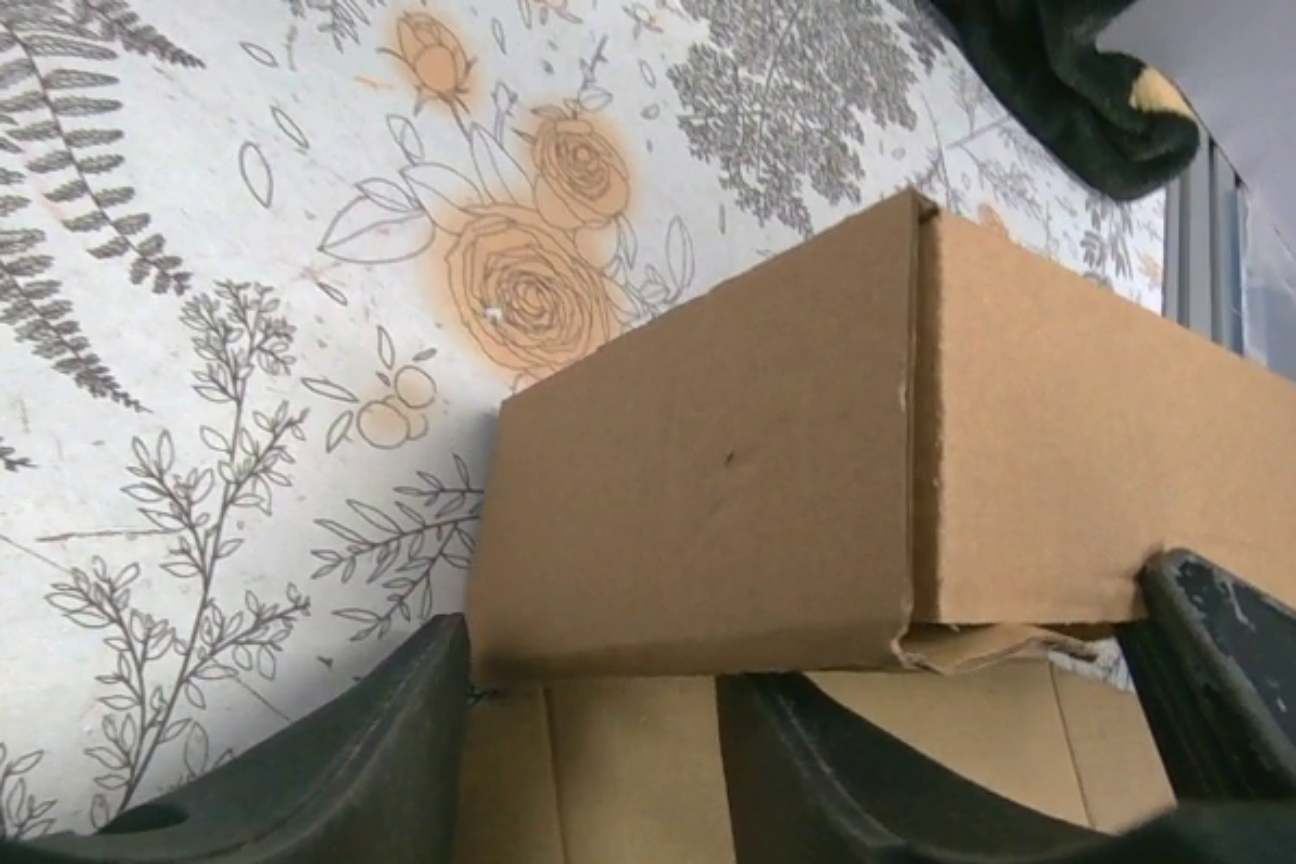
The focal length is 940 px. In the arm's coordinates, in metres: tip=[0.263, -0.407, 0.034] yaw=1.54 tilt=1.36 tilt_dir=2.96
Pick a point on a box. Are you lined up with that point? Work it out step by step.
Box: pixel (871, 467)
Going straight down, the gripper lands at: (597, 639)
Error right in the image ~ -0.006 m (measured in the arm's xy plane; from this camera angle, the point appears right of the landing spot)
Error up in the image ~ 0.002 m
Image right, in the arm's axes = (cos(yaw), sin(yaw)) = (cos(1.54), sin(1.54)) = (0.031, 1.000)
Image up, in the arm's axes = (-sin(yaw), cos(yaw)) = (-1.000, 0.031)
Move = error right * image right + error up * image up = -0.006 * (0.031, 1.000) + 0.002 * (-1.000, 0.031) = (-0.002, -0.006) m
Goal = tip + move = (0.263, -0.407) + (-0.002, -0.006) = (0.261, -0.413) m
Length of the move = sqrt((-0.002)**2 + (-0.006)**2) = 0.006 m
Lined up (within 0.02 m)? 0.006 < 0.02, so yes
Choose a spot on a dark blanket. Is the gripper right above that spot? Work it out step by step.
Dark blanket: pixel (1095, 100)
Going straight down, the gripper lands at: (597, 639)
Error right in the image ~ 0.224 m
Error up in the image ~ 0.260 m
Image right, in the arm's axes = (cos(yaw), sin(yaw)) = (cos(1.54), sin(1.54)) = (0.031, 1.000)
Image up, in the arm's axes = (-sin(yaw), cos(yaw)) = (-1.000, 0.031)
Move = error right * image right + error up * image up = 0.224 * (0.031, 1.000) + 0.260 * (-1.000, 0.031) = (-0.253, 0.232) m
Goal = tip + move = (0.263, -0.407) + (-0.253, 0.232) = (0.010, -0.175) m
Length of the move = sqrt((-0.253)**2 + 0.232**2) = 0.343 m
Lined up (within 0.02 m)? 0.343 >= 0.02, so no
